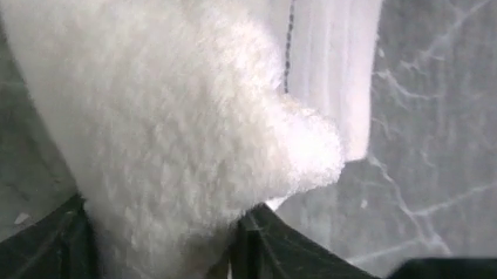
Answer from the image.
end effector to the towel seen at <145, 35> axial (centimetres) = 1.9
